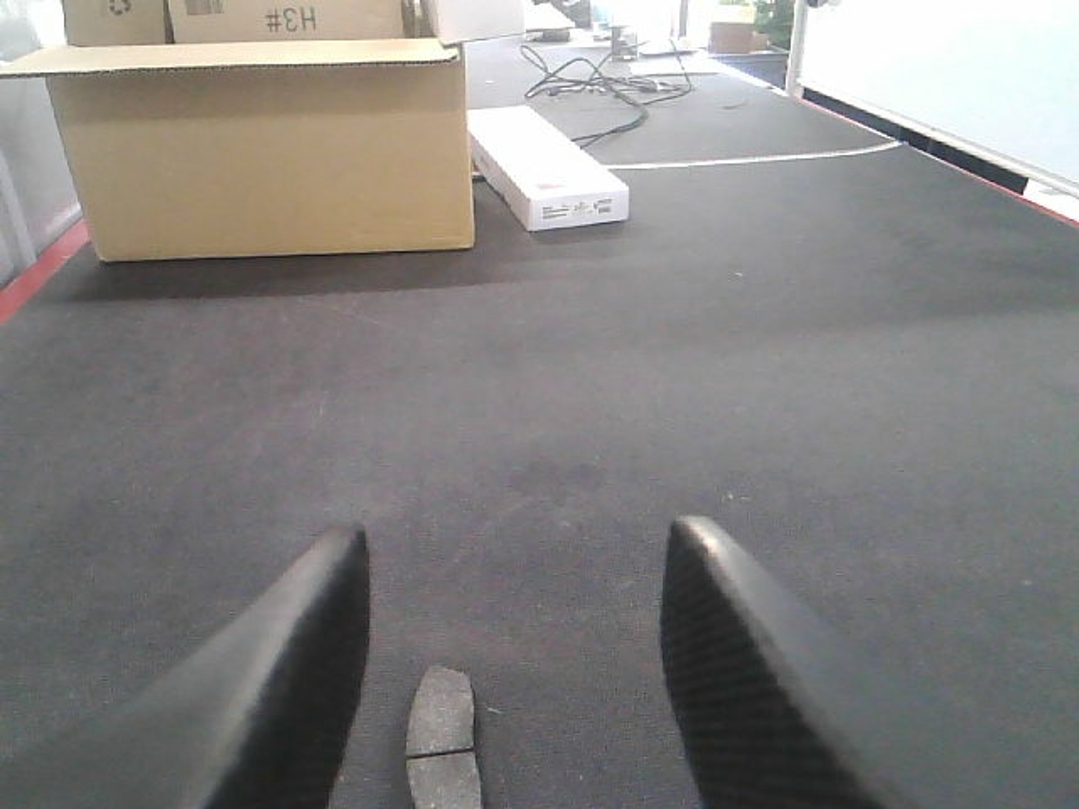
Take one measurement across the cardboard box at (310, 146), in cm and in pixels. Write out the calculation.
Real size: about 44.4 cm
Endpoints: (67, 154), (468, 141)
Apparent size = sqrt((468 - 67)^2 + (154 - 141)^2) = 401 px
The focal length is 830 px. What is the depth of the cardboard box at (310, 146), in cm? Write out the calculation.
Distance = focal length * real size / apparent size = 830 * 44.4 / 401 = 91.9 cm
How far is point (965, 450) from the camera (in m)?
0.618
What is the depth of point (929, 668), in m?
0.443
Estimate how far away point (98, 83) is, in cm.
89.8
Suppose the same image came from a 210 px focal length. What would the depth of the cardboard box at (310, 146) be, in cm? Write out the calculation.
Distance = focal length * real size / apparent size = 210 * 44.4 / 401 = 23.3 cm
